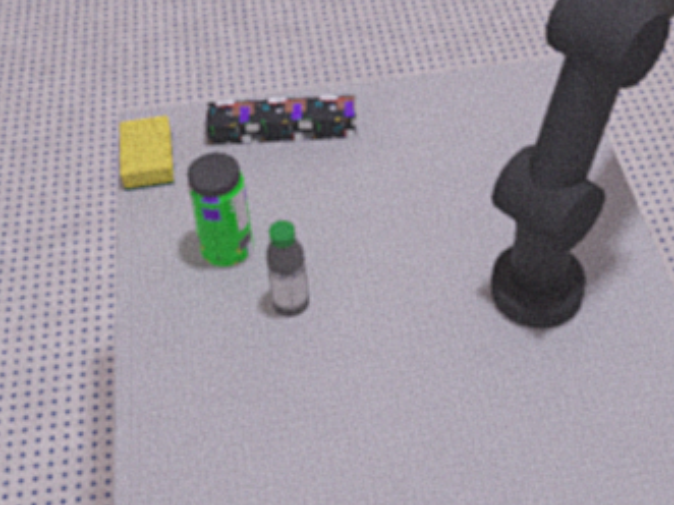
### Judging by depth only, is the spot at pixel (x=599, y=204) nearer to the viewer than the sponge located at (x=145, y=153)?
Yep.

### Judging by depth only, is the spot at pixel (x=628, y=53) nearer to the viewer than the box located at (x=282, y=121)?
Yep.

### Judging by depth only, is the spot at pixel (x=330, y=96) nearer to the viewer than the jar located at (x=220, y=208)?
Nope.

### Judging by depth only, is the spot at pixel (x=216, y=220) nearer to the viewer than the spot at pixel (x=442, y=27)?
Yep.

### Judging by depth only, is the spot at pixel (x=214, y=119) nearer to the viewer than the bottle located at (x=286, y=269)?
Nope.

